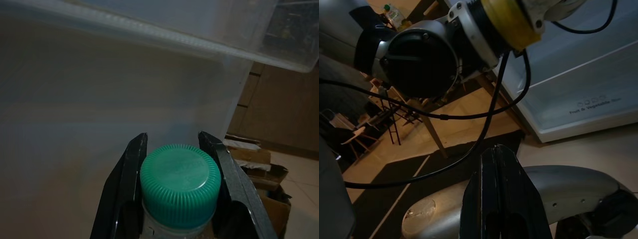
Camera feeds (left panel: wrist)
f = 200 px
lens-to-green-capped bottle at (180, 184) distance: 0.064 metres
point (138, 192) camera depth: 0.072 metres
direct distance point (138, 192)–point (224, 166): 0.033 metres
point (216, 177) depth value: 0.067 metres
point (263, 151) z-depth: 0.790 metres
